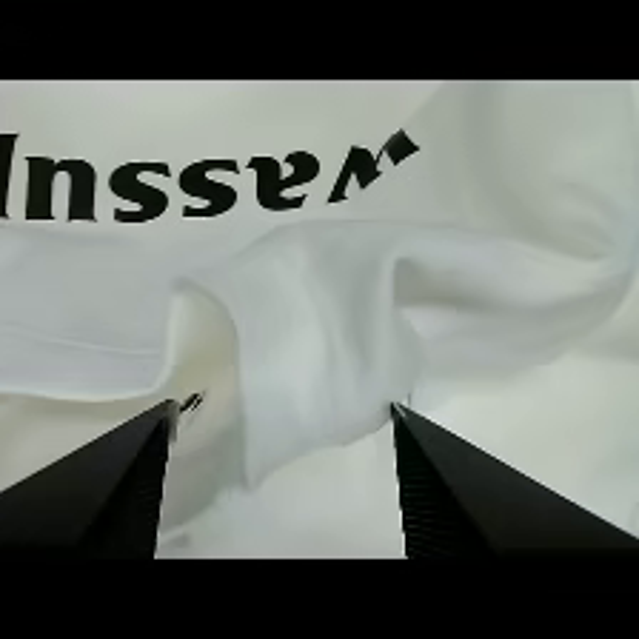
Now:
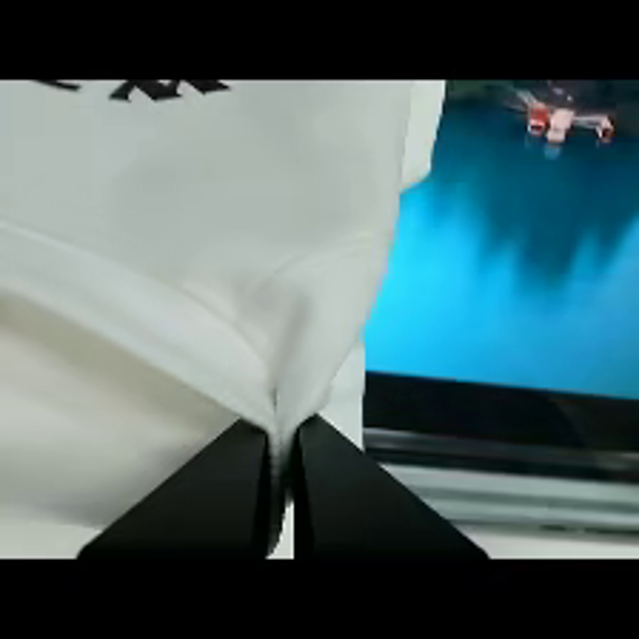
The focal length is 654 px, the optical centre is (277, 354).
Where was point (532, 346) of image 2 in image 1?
out of view
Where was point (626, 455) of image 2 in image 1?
out of view
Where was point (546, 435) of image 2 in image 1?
out of view
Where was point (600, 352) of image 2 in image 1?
out of view
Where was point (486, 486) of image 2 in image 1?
out of view
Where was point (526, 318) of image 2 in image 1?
out of view
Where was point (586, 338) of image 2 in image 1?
out of view
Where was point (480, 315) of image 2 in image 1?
out of view
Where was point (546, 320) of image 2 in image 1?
out of view
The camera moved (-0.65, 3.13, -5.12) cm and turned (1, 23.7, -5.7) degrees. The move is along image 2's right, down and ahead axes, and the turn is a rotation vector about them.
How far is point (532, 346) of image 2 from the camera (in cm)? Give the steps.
Same point in image 1: out of view, so can't triangulate
Estimated depth ≈ 43.8 cm
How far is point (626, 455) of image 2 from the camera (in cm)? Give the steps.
Same point in image 1: out of view, so can't triangulate
Estimated depth ≈ 46.4 cm
